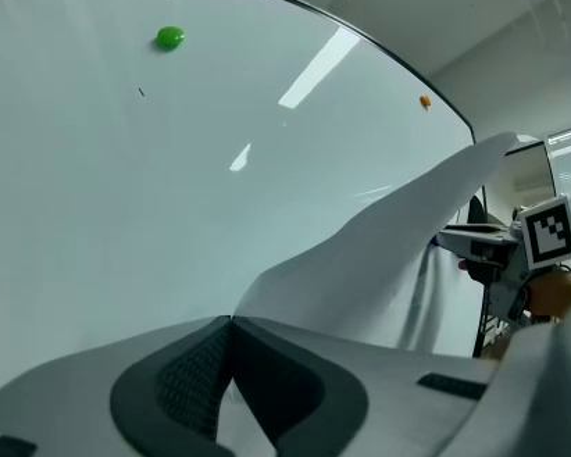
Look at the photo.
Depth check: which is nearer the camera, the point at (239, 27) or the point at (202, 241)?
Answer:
the point at (202, 241)
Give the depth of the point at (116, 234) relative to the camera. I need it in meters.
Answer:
0.125 metres
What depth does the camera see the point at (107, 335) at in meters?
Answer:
0.116 metres
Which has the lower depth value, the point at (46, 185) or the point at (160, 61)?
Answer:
the point at (46, 185)
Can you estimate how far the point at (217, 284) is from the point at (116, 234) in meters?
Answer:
0.090 metres
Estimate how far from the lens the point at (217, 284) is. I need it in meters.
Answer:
0.160 metres
